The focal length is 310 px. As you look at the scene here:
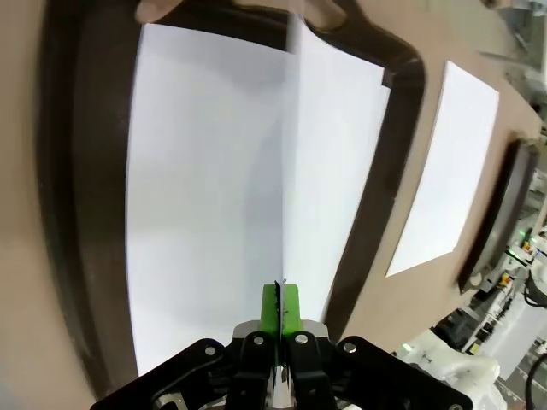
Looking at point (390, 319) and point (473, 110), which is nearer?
point (473, 110)

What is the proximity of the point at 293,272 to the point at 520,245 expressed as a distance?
2694 mm

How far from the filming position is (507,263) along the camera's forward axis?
1.73m

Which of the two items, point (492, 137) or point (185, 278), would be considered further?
point (492, 137)

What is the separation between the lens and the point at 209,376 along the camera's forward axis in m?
0.09

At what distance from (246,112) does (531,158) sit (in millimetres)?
850

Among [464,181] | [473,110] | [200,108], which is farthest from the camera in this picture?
[464,181]

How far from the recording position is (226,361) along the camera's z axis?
3.60 inches

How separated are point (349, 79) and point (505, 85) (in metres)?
0.40

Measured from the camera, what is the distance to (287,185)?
24.4cm

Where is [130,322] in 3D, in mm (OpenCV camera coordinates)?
(-115, 96, 220)

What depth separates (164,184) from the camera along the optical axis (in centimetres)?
19.1

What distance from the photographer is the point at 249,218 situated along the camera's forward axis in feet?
0.78

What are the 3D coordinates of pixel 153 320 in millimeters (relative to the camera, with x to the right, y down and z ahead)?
(-98, 97, 231)

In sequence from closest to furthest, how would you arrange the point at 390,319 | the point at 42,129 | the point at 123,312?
1. the point at 42,129
2. the point at 123,312
3. the point at 390,319

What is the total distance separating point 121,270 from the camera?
0.20 metres

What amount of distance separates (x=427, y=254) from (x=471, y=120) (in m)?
0.22

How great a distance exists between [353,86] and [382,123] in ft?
0.18

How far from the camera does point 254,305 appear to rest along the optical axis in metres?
0.28

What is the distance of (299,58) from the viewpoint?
0.660 ft

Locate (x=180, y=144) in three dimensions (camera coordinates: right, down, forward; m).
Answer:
(-0.057, -0.037, 0.186)

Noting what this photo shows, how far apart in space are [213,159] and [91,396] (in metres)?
0.27

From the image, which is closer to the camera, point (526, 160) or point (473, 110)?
point (473, 110)
